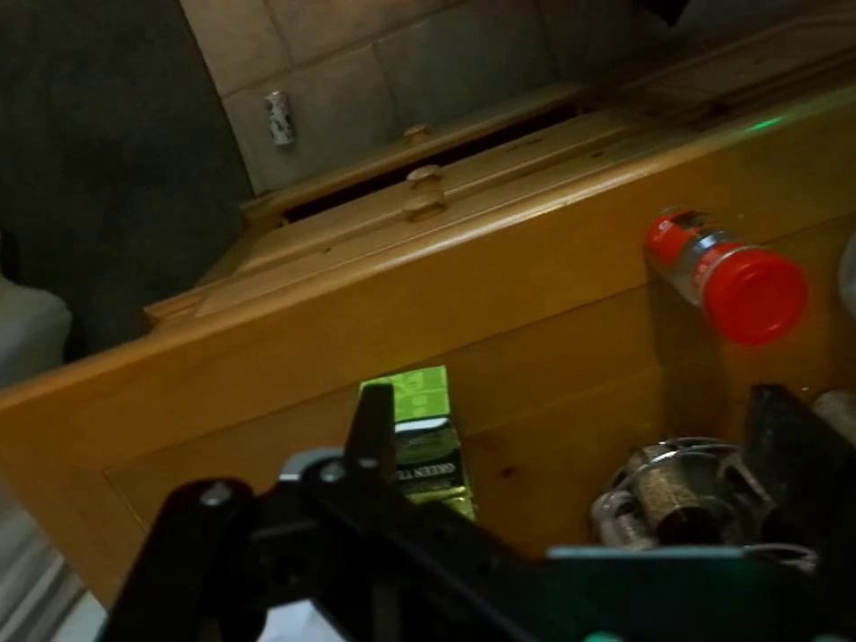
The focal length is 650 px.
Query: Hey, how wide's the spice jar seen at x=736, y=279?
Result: 5 cm
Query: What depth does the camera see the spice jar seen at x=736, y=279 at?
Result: 37 cm
